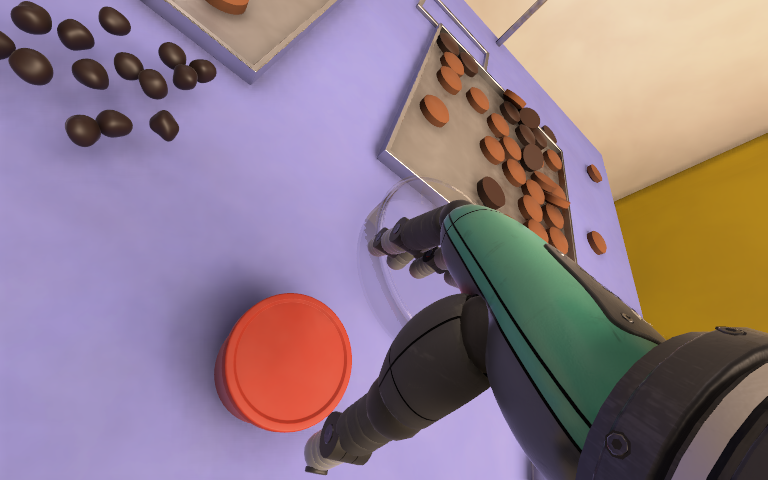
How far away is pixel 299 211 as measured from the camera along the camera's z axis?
1.190 ft

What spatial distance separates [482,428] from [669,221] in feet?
4.729

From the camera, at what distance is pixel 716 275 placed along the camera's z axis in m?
1.131

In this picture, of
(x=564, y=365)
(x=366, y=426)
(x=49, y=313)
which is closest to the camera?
(x=564, y=365)

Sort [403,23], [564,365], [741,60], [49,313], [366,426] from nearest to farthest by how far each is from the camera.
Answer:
[564,365] < [366,426] < [49,313] < [403,23] < [741,60]

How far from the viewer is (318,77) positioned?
47.2cm

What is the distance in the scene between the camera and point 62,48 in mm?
287

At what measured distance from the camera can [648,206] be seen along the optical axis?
4.826ft

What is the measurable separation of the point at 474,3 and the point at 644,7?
1.740 feet

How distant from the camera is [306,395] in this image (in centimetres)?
23.8

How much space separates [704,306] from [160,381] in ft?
4.882

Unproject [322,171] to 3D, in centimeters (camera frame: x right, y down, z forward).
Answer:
(-7.3, -8.2, 40.6)

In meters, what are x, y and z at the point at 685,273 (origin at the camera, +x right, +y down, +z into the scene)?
(1.070, 0.119, 1.208)

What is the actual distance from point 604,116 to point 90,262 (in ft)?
5.371

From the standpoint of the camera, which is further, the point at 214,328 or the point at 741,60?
the point at 741,60

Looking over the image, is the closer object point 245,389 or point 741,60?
point 245,389

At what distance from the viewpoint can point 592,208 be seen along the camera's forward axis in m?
0.954

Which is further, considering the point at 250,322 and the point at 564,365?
the point at 250,322

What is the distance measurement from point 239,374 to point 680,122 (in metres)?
1.723

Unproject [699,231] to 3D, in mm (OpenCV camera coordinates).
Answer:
(1158, -31, 1250)

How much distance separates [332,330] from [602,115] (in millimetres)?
1526

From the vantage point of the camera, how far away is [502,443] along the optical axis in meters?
0.401

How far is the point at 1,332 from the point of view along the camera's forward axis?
0.202 metres
